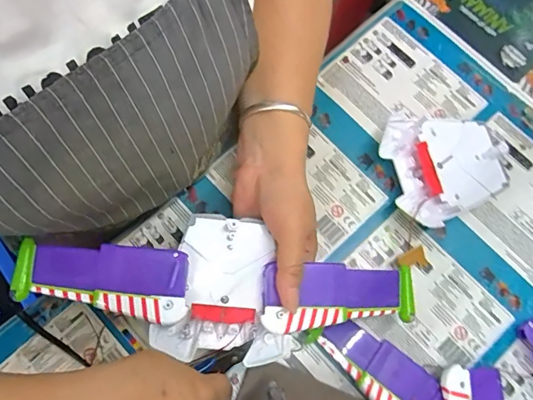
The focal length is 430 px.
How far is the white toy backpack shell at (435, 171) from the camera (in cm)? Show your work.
Edges: (378, 150), (508, 150)
True span: about 11.8 cm
Span in pixels = 508 - 378 = 130 px
Distance = focal length * true span / span in pixels = 430 * 11.8 / 130 = 39.0 cm
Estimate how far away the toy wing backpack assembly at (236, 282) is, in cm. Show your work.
Edges: (15, 267), (413, 285)
True span: about 30.6 cm
Span in pixels = sqrt((413 - 15)^2 + (285 - 267)^2) = 398 px
Distance = focal length * true span / span in pixels = 430 * 30.6 / 398 = 33.1 cm
